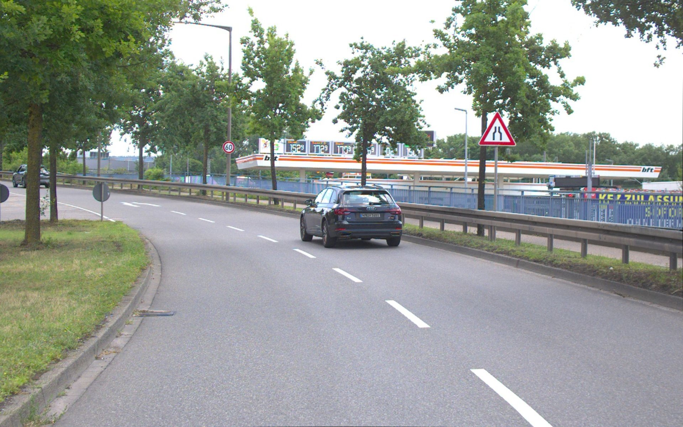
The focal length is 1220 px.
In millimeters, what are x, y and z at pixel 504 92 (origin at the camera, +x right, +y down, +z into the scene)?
(3666, -2559, 26943)

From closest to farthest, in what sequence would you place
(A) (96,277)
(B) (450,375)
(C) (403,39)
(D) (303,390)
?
(D) (303,390) → (B) (450,375) → (A) (96,277) → (C) (403,39)

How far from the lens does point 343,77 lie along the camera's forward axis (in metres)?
41.5

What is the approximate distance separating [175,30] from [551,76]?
44.9 ft

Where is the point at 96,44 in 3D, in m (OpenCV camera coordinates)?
(-3.12, -2.10, 15.65)

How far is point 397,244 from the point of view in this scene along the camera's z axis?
27.9 metres

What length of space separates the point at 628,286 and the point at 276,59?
36691 millimetres

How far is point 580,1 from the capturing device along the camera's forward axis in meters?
18.4

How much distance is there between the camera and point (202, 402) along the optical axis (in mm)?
8522

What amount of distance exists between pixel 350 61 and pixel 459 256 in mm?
18528

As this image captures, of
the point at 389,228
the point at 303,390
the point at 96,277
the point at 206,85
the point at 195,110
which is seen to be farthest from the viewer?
the point at 195,110

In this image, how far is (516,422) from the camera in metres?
7.83

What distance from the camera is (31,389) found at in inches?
326

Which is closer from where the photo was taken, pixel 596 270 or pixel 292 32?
pixel 596 270

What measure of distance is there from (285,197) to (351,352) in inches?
1631

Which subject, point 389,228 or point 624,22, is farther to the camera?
point 389,228

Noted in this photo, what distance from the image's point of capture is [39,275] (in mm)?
18707

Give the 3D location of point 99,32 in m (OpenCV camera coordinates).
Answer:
(-3.19, -2.34, 16.23)

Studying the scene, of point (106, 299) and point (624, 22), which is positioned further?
point (624, 22)

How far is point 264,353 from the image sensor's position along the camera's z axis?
36.0 ft

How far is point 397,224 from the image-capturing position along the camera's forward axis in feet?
88.5

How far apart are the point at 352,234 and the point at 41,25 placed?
545 inches

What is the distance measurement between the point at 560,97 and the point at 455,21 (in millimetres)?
3053
